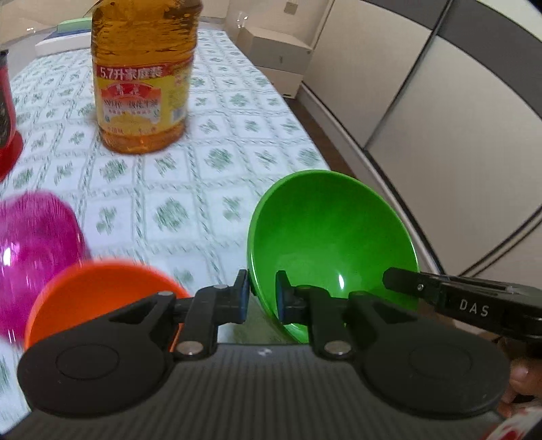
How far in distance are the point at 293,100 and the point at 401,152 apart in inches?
38.39

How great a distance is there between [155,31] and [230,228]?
286 millimetres

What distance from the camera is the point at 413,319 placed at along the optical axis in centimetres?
7.0

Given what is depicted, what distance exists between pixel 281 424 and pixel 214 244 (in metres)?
0.281

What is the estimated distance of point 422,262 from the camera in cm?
101.7

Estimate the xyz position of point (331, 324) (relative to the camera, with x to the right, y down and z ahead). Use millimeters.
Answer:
(21, 35, 72)

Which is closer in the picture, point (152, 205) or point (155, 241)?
point (155, 241)

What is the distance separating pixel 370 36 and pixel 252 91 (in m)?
1.110

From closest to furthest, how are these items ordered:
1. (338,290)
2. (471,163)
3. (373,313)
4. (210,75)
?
1. (373,313)
2. (338,290)
3. (210,75)
4. (471,163)

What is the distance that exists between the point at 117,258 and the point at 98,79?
0.258 meters

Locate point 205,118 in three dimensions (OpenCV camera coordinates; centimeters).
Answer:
(-11.7, -18.8, 46.8)

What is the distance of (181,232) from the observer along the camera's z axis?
30.5 centimetres

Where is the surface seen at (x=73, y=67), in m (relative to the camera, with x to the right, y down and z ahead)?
(-0.574, -0.441, 0.494)

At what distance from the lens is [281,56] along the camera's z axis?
133.3cm

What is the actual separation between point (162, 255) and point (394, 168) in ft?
4.132

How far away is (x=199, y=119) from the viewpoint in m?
0.464

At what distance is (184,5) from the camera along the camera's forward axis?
237mm

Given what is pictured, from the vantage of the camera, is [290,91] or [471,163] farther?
[290,91]

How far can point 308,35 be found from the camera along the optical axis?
5.056 feet

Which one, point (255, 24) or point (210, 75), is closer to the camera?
point (210, 75)

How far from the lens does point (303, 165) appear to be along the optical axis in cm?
46.1

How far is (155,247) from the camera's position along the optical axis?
0.921 ft

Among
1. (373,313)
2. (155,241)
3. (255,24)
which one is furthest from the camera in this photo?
(255,24)
